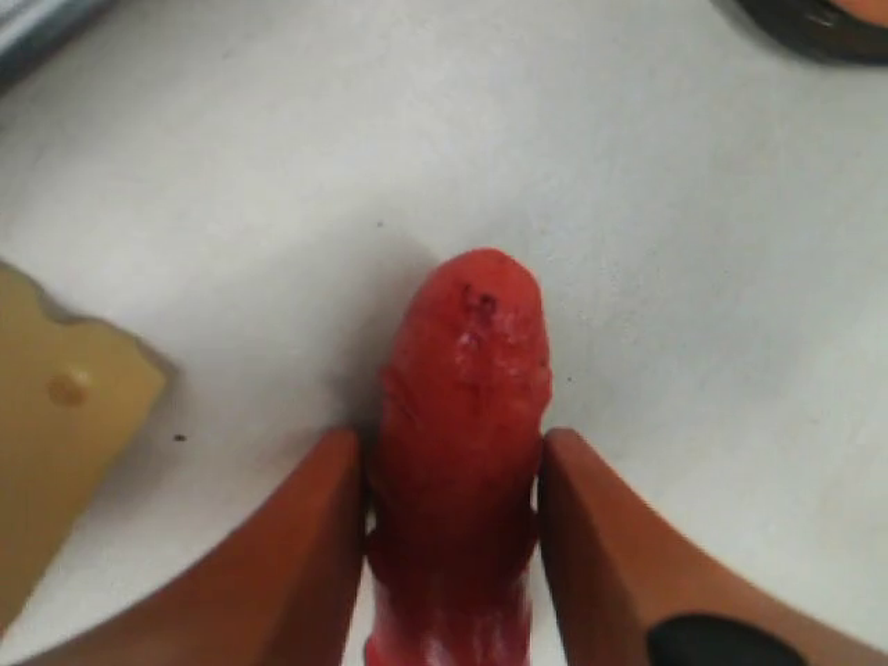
Which word wrongly describes where the cheese is relative to the sausage, right or left? Answer: right
If the cheese were knocked directly away from the sausage, would it slide toward the left or right edge of the picture? Answer: left
